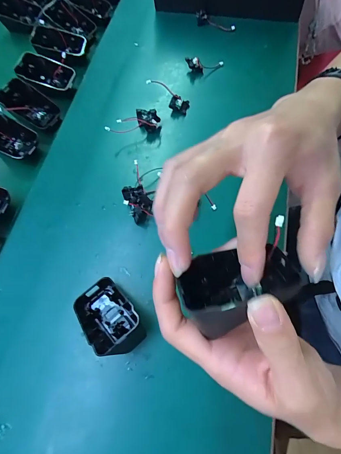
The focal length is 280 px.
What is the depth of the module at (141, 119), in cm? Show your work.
Endpoints: (104, 126), (161, 126)
Actual size ≈ 7.1 cm
Size in the image = 161 − 104 = 57 px
Distance from the camera = focal length × actual size / size in the image = 280 × 7.1 / 57 = 34.9 cm
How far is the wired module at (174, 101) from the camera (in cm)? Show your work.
Endpoints: (146, 81), (187, 110)
Actual size ≈ 6.6 cm
Size in the image = √((187 − 146)² + (110 − 81)²) = 50 px
Distance from the camera = focal length × actual size / size in the image = 280 × 6.6 / 50 = 37.0 cm
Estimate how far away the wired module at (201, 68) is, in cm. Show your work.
Endpoints: (185, 60), (223, 66)
Actual size ≈ 5.5 cm
Size in the image = √((223 − 185)² + (66 − 60)²) = 38 px
Distance from the camera = focal length × actual size / size in the image = 280 × 5.5 / 38 = 40.5 cm
